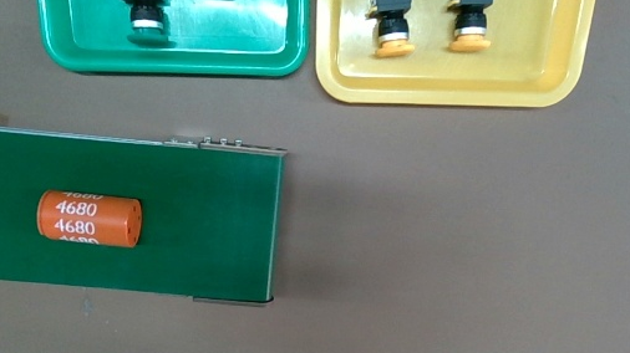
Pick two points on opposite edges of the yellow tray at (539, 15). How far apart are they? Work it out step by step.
Physical size ≈ 26.4 cm
Opposite edges: (316, 25), (589, 25)
Apparent size = 589 − 316 = 273 px
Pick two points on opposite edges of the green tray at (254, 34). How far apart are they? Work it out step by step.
Physical size ≈ 25.3 cm
Opposite edges: (39, 10), (308, 10)
Apparent size = 308 − 39 = 269 px
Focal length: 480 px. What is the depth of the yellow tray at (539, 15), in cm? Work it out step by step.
Distance = focal length × physical size ÷ apparent size = 480 × 26.4 ÷ 273 = 46.4 cm
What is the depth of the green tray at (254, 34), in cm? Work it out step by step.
Distance = focal length × physical size ÷ apparent size = 480 × 25.3 ÷ 269 = 45.1 cm
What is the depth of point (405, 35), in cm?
45.8
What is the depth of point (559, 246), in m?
0.558
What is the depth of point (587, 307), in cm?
58.4
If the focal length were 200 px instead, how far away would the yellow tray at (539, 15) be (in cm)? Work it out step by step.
Distance = focal length × physical size ÷ apparent size = 200 × 26.4 ÷ 273 = 19.3 cm
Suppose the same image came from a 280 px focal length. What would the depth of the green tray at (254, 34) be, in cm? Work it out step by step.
Distance = focal length × physical size ÷ apparent size = 280 × 25.3 ÷ 269 = 26.3 cm
